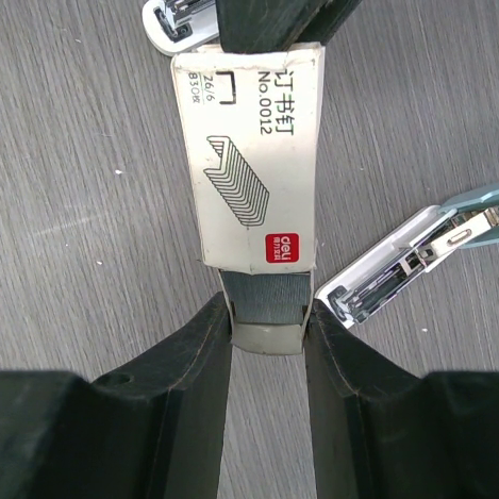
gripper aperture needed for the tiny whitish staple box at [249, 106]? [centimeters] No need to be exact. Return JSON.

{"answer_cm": 3}

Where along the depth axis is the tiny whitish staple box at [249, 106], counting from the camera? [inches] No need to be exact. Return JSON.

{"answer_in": 4}

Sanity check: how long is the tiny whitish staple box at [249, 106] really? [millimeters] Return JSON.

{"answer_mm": 52}

